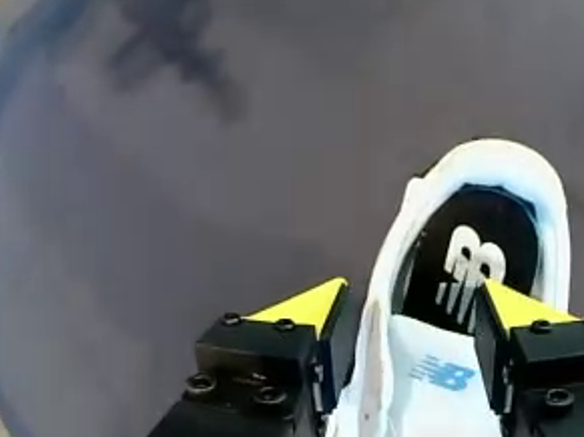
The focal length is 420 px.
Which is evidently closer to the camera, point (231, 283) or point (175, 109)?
point (231, 283)

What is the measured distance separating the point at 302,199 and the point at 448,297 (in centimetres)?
12.7

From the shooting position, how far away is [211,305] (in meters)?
0.293

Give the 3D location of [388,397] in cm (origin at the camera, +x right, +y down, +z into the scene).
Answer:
(3.3, 7.3, 15.7)

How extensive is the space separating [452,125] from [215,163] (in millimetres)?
172

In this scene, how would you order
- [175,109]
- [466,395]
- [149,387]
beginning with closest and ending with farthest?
[466,395] < [149,387] < [175,109]

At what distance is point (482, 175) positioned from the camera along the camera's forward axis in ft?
0.507

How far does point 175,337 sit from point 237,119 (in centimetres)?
16.9

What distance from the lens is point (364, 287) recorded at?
0.865 ft

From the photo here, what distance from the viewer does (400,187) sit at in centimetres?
26.6

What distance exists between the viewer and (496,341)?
86 millimetres

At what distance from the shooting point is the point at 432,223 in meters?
0.184

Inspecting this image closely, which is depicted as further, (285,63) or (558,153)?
(285,63)

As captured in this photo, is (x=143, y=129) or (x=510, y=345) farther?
(x=143, y=129)

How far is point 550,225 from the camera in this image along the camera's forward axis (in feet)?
0.500

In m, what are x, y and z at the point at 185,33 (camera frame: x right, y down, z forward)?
(-0.103, -0.157, 0.347)

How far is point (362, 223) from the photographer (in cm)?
27.0

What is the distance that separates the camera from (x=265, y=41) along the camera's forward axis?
31.8cm

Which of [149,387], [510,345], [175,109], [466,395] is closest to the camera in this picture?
[510,345]

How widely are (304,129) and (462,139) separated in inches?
4.34

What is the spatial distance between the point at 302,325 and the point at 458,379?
0.287 feet

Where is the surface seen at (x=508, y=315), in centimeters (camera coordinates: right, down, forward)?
(4.8, 2.5, 8.7)

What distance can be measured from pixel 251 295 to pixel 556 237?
195 millimetres
